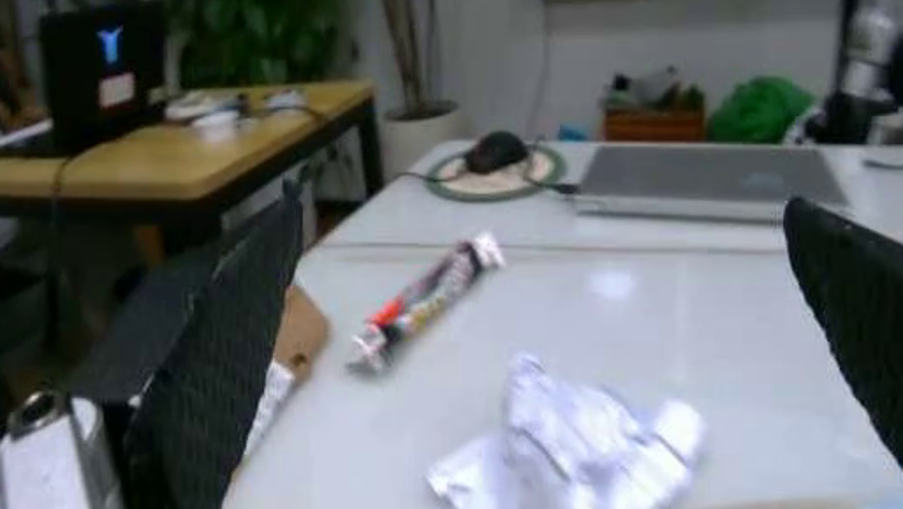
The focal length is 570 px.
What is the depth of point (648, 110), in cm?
223.5
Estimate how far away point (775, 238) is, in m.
0.608
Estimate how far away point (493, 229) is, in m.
0.707
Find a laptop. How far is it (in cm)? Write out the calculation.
Pixel: (690, 182)
Endpoints: (583, 181), (838, 185)
Size in pixels = sqrt((838 - 583)^2 + (185 - 181)^2) = 255 px
Real size ≈ 29.8 cm
Distance = focal length * real size / size in pixels = 570 * 29.8 / 255 = 66.6 cm
